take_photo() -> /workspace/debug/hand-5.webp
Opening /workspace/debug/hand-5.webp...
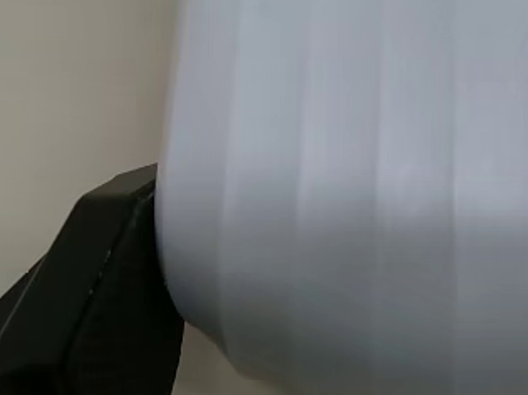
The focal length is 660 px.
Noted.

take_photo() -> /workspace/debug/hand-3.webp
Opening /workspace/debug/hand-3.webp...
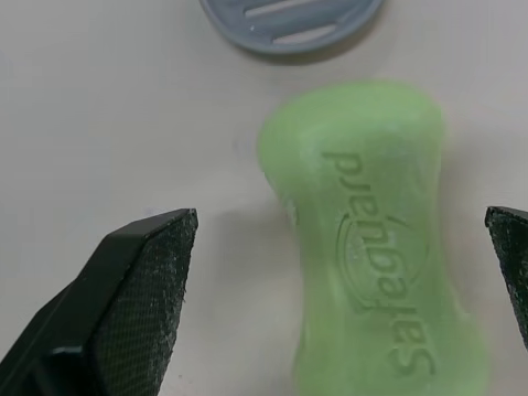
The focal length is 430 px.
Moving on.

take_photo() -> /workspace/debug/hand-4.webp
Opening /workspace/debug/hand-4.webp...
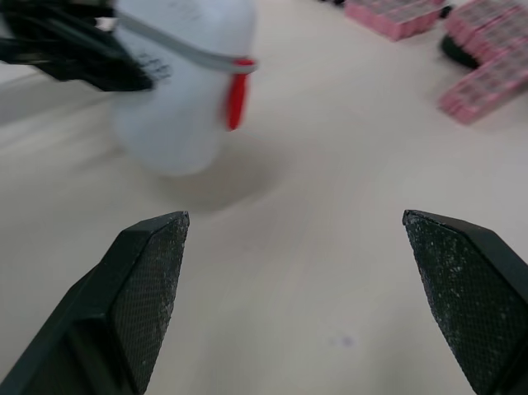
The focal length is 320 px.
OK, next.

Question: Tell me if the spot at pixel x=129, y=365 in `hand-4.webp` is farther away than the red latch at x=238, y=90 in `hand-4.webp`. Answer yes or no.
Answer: No

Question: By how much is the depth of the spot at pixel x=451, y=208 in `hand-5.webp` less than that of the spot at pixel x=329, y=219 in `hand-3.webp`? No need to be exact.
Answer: 4 cm

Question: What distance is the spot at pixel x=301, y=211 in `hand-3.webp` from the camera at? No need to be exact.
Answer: 10 cm

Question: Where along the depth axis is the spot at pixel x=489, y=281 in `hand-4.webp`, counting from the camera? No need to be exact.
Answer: 6 cm

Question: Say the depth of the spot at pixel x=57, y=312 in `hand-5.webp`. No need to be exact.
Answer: 7 cm

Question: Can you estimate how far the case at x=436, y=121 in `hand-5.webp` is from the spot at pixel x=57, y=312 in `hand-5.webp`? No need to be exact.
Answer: 4 cm

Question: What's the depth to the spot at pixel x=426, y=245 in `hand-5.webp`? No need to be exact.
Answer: 6 cm

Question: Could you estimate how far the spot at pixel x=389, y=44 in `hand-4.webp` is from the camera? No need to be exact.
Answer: 35 cm

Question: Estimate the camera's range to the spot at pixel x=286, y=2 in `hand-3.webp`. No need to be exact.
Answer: 12 cm

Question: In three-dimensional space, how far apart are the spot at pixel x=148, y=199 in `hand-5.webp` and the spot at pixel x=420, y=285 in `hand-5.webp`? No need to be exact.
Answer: 3 cm

